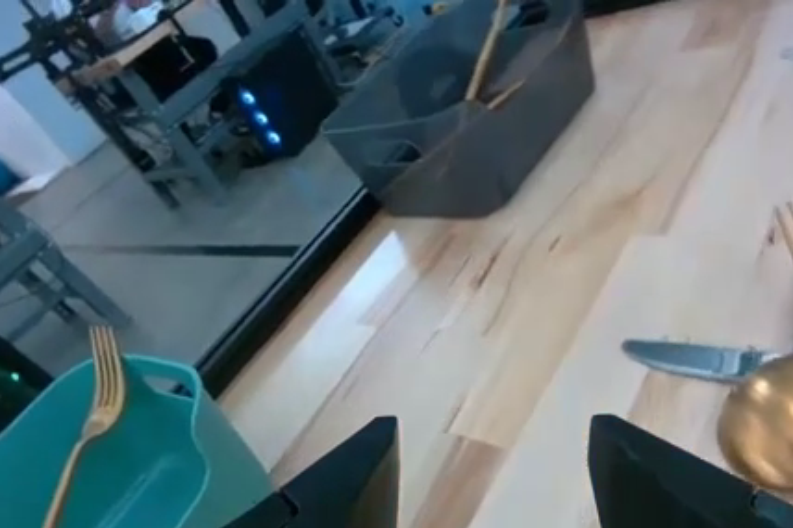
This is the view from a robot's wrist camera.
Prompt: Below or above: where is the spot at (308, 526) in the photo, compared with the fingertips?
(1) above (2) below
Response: (2)

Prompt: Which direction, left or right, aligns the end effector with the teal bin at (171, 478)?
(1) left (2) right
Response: (1)

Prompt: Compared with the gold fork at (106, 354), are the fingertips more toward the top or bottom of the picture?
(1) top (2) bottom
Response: (2)

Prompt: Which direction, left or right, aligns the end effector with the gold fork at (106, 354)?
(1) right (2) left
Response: (2)

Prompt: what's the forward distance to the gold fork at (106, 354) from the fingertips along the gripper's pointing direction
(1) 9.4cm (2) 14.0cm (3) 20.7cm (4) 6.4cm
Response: (3)

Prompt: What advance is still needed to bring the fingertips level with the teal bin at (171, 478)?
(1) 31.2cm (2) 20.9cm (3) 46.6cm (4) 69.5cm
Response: (2)

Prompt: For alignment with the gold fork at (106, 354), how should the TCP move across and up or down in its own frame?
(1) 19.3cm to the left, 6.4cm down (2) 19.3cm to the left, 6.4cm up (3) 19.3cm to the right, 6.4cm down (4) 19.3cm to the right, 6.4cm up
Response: (1)

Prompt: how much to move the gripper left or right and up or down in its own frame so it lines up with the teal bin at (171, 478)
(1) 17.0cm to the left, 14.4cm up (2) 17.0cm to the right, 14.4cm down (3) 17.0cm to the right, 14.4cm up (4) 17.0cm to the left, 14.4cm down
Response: (4)

